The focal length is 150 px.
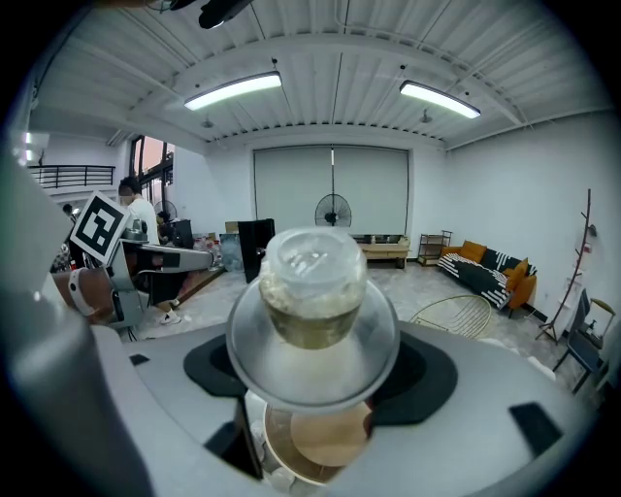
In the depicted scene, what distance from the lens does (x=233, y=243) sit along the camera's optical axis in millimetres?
2636

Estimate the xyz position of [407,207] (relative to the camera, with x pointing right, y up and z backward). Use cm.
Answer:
(213.9, 95.4, -302.2)

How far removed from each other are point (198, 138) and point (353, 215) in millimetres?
3793

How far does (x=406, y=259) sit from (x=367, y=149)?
8.147ft

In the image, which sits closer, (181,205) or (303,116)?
(303,116)

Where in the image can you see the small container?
[312, 291]

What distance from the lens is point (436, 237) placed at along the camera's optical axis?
2888mm

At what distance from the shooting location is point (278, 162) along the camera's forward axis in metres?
2.892

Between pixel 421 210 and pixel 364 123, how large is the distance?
2204 millimetres

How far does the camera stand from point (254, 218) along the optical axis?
3.137 metres

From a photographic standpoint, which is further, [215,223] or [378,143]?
[215,223]

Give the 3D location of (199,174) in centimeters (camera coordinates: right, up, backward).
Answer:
(-276.5, 177.8, -277.1)

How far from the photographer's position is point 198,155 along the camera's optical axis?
264.4 centimetres

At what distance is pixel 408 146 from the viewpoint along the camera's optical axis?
2504mm

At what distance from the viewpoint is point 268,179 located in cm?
298.6

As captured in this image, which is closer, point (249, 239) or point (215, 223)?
point (249, 239)

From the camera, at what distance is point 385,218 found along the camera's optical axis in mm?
3115

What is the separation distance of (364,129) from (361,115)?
1.419 ft
